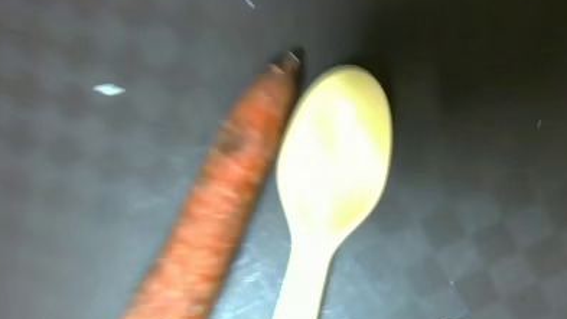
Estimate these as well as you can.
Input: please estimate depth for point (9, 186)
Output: 17.6 cm
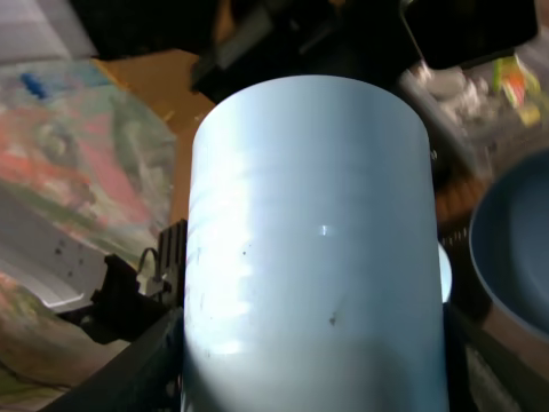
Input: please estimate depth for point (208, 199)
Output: 9.2 cm
